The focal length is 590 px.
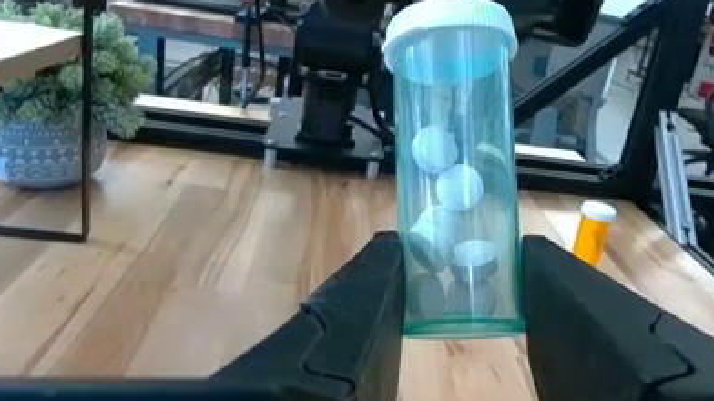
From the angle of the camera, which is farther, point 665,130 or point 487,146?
point 665,130

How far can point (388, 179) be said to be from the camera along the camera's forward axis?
24.91 inches

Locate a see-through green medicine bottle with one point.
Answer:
[459,175]

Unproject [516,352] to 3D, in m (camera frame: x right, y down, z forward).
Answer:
(0.102, 0.097, 0.374)

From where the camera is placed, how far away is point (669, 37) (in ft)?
1.95

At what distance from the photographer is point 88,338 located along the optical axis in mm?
345

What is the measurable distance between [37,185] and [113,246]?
0.11 meters

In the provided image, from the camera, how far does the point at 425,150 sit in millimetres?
112

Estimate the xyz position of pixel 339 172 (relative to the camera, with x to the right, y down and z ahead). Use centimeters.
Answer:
(-1.7, -3.1, 63.6)

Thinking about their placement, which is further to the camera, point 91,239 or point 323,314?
point 91,239

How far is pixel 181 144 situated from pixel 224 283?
0.28 meters

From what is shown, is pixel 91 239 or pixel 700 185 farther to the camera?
pixel 700 185

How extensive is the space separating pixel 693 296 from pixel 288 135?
1.391 ft

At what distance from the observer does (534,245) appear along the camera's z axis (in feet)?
0.32

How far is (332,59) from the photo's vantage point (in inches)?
24.00

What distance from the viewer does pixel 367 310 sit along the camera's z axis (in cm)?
7.5

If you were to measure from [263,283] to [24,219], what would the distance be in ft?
0.62

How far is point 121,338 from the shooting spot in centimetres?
34.8
